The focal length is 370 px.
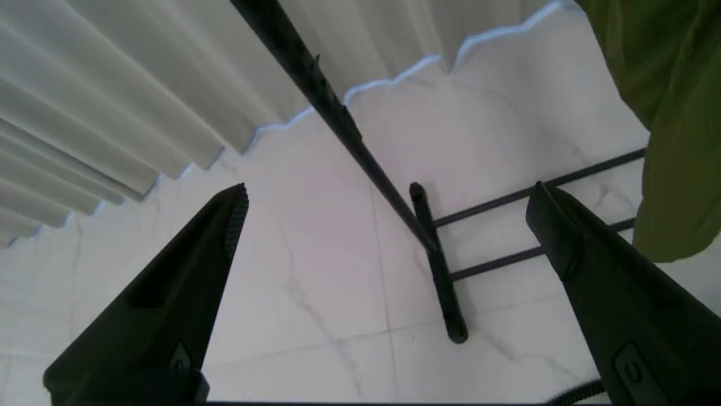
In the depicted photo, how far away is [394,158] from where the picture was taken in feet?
3.488

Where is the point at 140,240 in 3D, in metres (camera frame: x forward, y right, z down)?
(1.371, -0.829, 0.140)

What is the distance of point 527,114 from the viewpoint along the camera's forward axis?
3.113ft

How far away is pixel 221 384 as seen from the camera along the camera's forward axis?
95.5 cm

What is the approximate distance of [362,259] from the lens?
95.7 centimetres

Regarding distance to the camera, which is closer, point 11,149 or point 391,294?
point 391,294

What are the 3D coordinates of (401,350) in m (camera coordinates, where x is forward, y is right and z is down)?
(0.812, 0.094, 0.325)

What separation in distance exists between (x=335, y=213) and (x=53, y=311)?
1211 millimetres

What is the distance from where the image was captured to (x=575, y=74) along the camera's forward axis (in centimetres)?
94.5

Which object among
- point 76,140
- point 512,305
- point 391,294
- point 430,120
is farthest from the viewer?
point 76,140

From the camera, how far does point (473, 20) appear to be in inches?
42.58

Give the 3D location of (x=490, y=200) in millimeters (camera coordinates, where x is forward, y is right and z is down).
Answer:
(882, 316, -9)

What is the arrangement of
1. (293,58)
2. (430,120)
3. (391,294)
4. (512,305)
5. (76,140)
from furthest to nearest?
(76,140) > (430,120) > (391,294) > (512,305) > (293,58)

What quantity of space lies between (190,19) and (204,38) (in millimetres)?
61

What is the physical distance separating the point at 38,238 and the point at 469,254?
1.947m

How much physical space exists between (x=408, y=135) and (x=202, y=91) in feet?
2.229

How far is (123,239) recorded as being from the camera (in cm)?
142.1

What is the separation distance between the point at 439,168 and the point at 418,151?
3.53 inches

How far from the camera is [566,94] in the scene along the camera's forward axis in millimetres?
929

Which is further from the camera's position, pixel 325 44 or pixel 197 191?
pixel 197 191

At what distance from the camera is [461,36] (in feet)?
3.615

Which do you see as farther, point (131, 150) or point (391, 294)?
point (131, 150)

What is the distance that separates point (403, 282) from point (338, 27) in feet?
2.455
